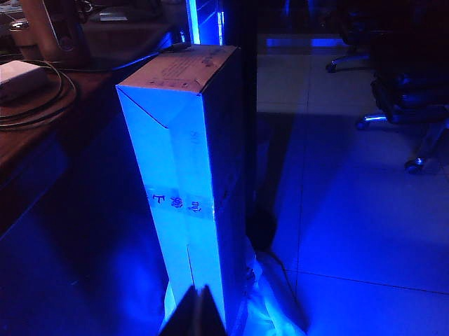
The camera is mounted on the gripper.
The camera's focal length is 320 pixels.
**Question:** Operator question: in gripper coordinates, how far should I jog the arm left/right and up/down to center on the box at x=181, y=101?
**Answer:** Left 52 mm, down 47 mm.

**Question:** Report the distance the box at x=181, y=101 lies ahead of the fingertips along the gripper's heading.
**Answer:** 295 mm.

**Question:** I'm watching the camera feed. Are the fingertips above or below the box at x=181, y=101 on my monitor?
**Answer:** Below.

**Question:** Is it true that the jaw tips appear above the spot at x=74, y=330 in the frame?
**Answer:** Yes.

